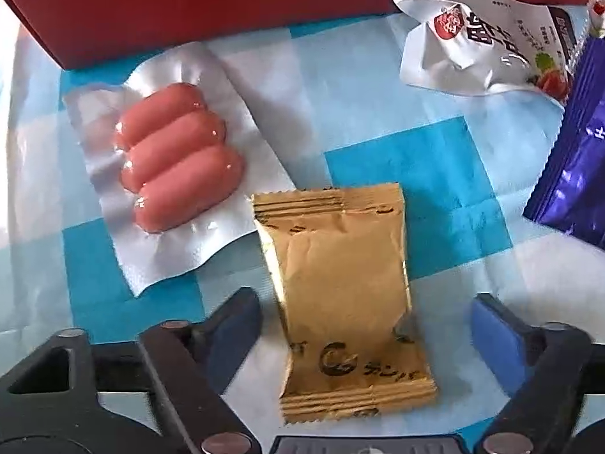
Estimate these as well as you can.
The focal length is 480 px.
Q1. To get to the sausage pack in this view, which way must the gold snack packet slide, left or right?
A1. left

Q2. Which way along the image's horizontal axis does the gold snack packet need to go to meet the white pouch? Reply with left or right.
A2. right

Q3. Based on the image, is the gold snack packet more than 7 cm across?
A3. nope

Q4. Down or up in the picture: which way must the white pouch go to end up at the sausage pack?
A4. down

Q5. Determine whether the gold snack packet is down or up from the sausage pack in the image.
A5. down

